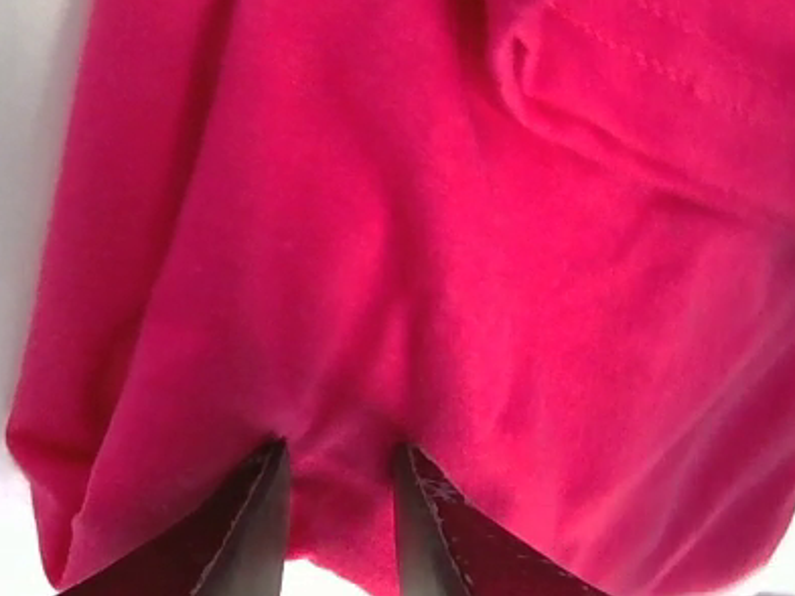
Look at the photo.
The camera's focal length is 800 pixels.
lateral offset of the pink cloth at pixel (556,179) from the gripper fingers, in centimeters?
Right 3.9 cm

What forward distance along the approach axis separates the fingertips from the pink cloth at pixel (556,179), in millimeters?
About 33 mm

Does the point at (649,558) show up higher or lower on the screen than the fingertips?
Lower

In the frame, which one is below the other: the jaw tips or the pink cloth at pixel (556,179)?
The jaw tips

